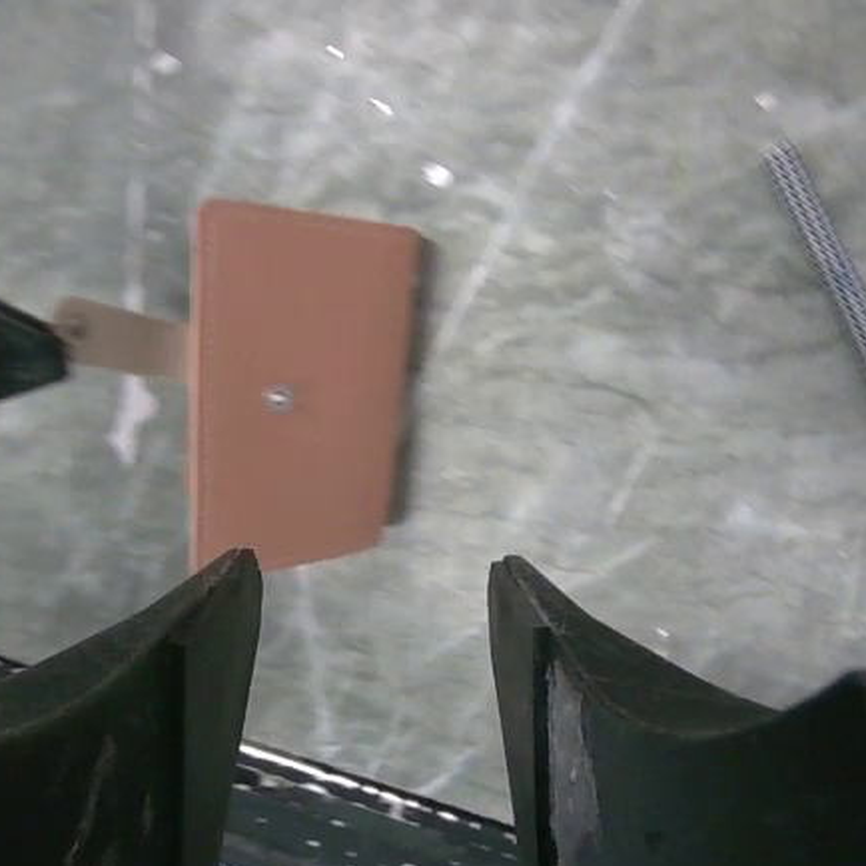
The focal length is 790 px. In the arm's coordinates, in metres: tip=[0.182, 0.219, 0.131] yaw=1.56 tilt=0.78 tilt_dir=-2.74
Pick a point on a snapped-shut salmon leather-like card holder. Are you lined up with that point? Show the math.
Snapped-shut salmon leather-like card holder: pixel (290, 354)
Going straight down, the gripper lands at: (528, 462)
Offset right in the image ≈ -0.057 m
Offset up in the image ≈ 0.036 m
Image right, in the arm's axes = (cos(yaw), sin(yaw)) = (cos(1.56), sin(1.56)) = (0.011, 1.000)
Image up, in the arm's axes = (-sin(yaw), cos(yaw)) = (-1.000, 0.011)
Move = offset right × image right + offset up × image up = -0.057 × (0.011, 1.000) + 0.036 × (-1.000, 0.011) = (-0.037, -0.057) m
Goal = tip + move = (0.182, 0.219) + (-0.037, -0.057) = (0.145, 0.162) m
Length of the move = √((-0.037)² + (-0.057)²) = 0.068 m
Lined up (within 0.02 m)? 0.068 ≥ 0.02, so no
